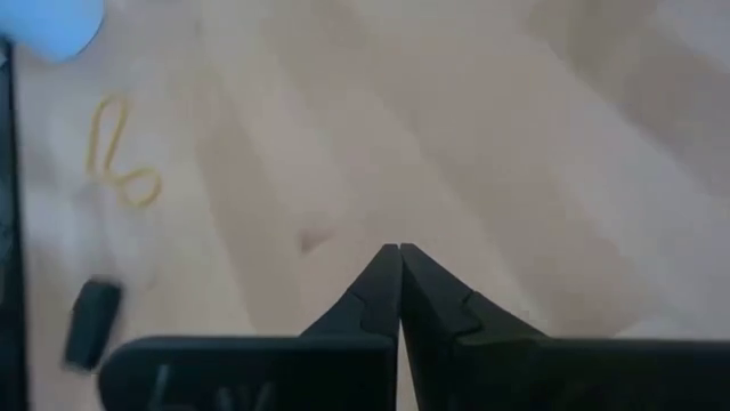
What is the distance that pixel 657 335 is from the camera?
15.4 cm

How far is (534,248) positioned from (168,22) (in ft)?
1.263

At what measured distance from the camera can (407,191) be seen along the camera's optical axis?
215 millimetres

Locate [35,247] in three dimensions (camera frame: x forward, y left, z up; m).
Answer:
(0.320, 0.286, -0.037)

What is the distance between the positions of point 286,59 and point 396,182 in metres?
0.142

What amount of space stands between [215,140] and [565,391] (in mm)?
290

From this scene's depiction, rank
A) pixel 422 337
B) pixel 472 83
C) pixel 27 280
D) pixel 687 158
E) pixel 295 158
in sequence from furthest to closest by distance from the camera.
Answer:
pixel 27 280 → pixel 295 158 → pixel 472 83 → pixel 687 158 → pixel 422 337

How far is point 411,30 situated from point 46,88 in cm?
41.1

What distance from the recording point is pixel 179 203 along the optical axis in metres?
0.275

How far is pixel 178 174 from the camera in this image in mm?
286

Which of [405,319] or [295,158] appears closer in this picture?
[405,319]

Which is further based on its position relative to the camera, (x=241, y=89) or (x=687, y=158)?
(x=241, y=89)

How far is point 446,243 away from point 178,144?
22.9 centimetres

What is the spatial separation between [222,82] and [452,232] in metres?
0.225

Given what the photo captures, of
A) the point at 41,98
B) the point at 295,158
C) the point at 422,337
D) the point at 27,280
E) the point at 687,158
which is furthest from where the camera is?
the point at 41,98

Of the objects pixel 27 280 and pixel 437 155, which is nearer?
pixel 437 155

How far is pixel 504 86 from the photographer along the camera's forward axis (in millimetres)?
215

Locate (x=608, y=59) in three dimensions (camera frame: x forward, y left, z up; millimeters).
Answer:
(199, -133, 78)

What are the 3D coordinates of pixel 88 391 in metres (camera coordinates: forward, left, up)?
(0.249, 0.187, -0.126)

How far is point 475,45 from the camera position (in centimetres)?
23.1

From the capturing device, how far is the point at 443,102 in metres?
0.226

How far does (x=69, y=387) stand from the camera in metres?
0.255

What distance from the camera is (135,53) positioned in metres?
0.364
